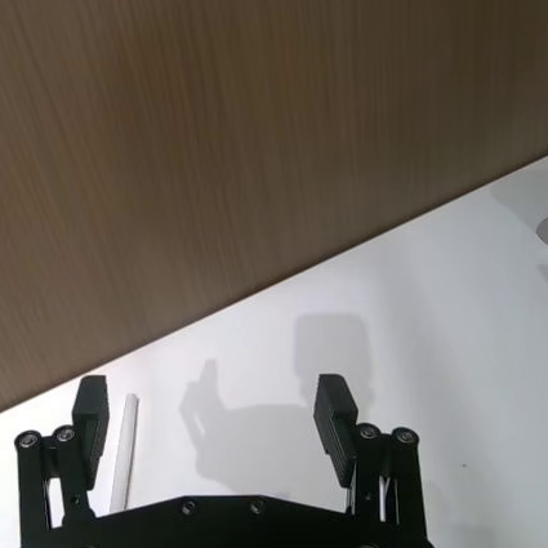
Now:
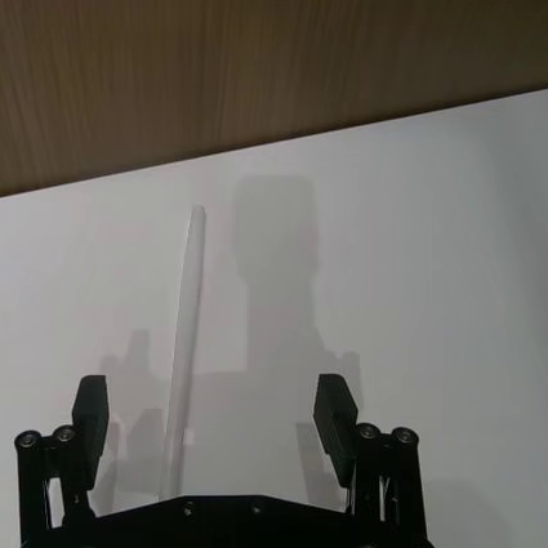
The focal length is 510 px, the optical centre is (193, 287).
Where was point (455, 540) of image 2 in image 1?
out of view
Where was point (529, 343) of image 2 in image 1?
hidden
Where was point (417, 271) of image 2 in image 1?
[297, 414]
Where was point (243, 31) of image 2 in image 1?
[139, 253]
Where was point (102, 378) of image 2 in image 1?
on the gripper
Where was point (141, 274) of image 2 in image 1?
hidden
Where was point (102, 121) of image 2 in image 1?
[46, 344]
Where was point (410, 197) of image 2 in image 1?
[295, 349]
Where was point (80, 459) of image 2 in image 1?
on the gripper
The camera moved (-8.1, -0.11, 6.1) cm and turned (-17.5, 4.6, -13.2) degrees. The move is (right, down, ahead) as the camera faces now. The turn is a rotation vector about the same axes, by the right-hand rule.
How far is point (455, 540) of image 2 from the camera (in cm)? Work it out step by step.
Same point in image 1: out of view, so can't triangulate
Estimated depth ≈ 16.6 cm
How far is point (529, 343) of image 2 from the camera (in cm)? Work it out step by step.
Same point in image 1: hidden, so can't triangulate
Estimated depth ≈ 22.4 cm
